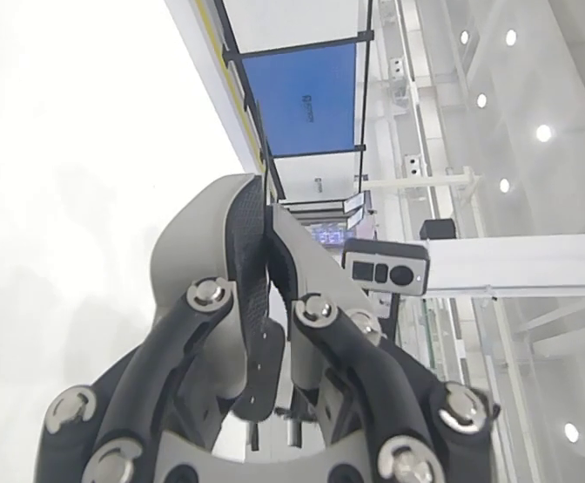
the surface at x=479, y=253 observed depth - 8.5 feet.
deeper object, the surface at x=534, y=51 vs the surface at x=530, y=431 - The surface at x=530, y=431.
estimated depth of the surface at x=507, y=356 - 13.8 feet.
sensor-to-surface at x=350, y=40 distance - 5.9 feet.
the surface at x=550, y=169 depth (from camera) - 11.8 feet.
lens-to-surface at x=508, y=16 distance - 12.6 feet.
